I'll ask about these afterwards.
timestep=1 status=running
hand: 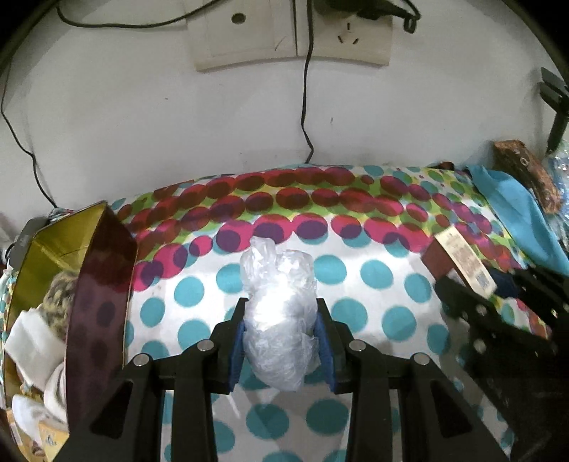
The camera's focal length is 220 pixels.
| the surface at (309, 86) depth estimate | 18.2 cm |
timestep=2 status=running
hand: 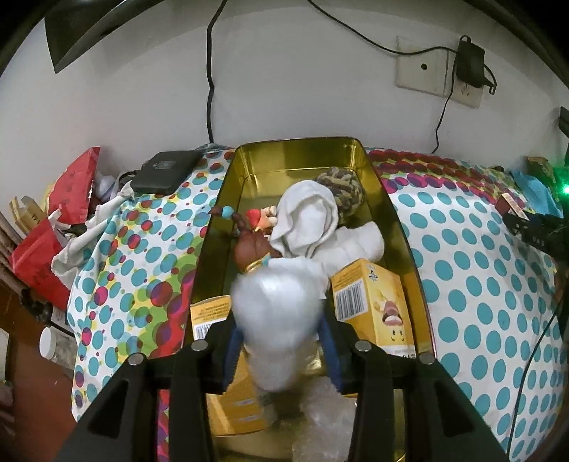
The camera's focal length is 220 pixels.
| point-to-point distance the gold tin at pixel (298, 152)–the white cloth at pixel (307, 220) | 14.1 cm |
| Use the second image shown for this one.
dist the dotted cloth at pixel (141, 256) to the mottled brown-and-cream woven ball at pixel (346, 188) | 24.6 cm |
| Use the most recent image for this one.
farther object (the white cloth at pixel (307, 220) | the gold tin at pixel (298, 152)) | The gold tin |
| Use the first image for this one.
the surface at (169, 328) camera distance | 13.8 cm |
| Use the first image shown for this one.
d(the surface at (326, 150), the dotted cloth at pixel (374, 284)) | 17.6 cm |
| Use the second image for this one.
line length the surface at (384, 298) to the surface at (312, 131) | 28.6 cm |
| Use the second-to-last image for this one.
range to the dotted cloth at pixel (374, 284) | 15.0 cm |
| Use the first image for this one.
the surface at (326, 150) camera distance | 24.8 cm |
